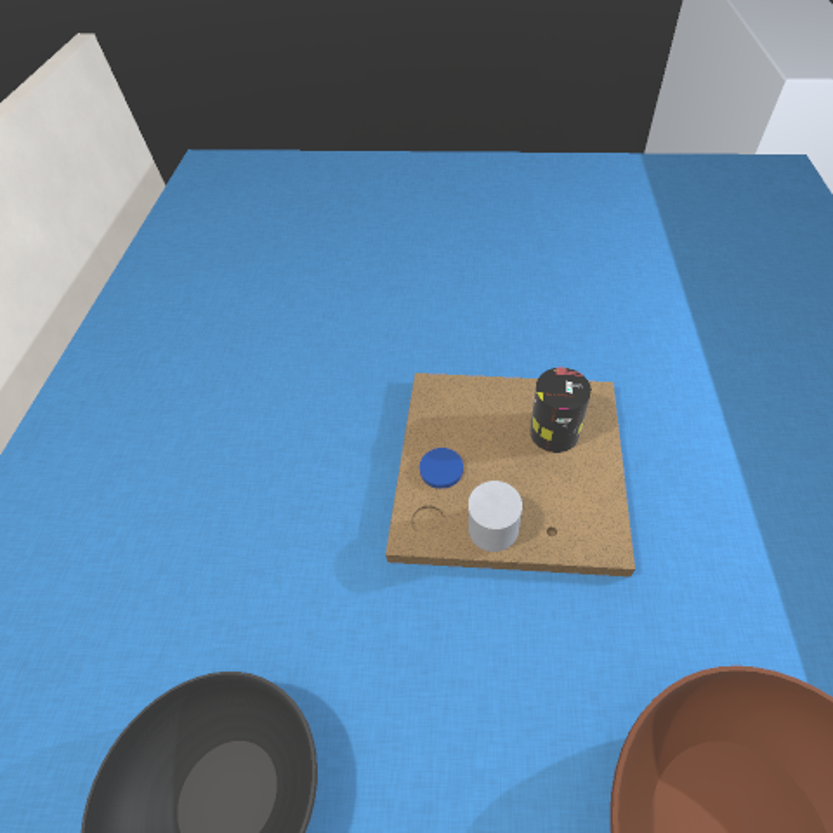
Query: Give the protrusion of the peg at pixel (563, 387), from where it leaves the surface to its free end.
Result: 6.0 cm.
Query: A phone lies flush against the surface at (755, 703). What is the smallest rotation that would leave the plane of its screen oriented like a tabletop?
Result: 58°.
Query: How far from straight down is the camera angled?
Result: 37°.
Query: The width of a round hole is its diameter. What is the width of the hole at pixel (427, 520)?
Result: 2.6 cm.
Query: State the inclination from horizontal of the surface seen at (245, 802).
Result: 0°.
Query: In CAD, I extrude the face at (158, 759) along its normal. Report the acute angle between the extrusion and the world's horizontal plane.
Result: 48°.
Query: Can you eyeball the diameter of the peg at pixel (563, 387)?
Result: 4.3 cm.
